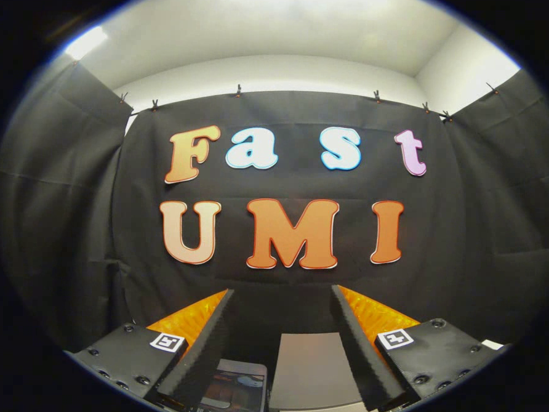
(1) Can you tell how far the spot at pixel 387,84 is from the camera?
Solution: 117.5 cm
(2) Please tell me the depth of the spot at pixel 356,265 as seen from the camera.
Solution: 75.8 cm
(3) Need depth of the spot at pixel 197,172 from the camera.
Solution: 93.6 cm
(4) How far into the scene is the spot at pixel 346,133, counting from the camera?
Solution: 95.9 cm
(5) If I'm looking through this camera, how far away is the spot at pixel 242,130?
Solution: 100.2 cm
